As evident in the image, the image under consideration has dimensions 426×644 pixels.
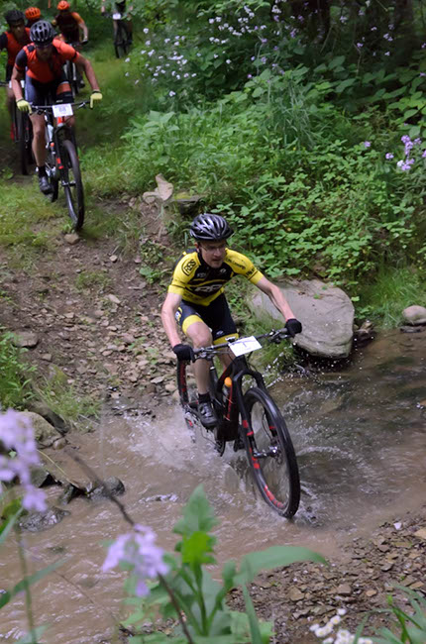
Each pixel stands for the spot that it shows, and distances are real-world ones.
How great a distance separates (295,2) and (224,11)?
1059 millimetres

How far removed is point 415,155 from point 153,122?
3.49 m

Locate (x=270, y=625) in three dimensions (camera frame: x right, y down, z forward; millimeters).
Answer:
(165, 865, 1949)

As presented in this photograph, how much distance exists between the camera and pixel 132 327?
7.56 meters

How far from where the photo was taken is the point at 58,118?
27.4 ft

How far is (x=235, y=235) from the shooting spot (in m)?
7.93

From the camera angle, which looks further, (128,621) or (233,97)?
(233,97)

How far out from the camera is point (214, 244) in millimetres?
4809

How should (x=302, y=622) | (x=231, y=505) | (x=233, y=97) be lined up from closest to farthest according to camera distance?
(x=302, y=622) < (x=231, y=505) < (x=233, y=97)

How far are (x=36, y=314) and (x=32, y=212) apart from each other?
2.11 metres

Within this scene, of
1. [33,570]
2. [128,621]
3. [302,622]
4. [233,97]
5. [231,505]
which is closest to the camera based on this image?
[128,621]

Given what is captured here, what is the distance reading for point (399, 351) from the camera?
6.79m

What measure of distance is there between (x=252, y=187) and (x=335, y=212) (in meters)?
1.01

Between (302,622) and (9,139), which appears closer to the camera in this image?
(302,622)

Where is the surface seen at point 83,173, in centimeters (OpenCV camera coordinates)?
(-184, -211, 973)

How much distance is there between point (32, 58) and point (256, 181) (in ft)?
9.78

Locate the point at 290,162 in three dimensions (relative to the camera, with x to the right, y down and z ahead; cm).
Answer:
(95, -195, 840)

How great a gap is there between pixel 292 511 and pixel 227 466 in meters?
1.15

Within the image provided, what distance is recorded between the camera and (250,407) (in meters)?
4.88

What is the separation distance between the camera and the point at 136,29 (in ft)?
51.5

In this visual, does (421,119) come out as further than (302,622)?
Yes

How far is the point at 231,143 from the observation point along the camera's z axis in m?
8.77

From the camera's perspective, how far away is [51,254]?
8.34 meters
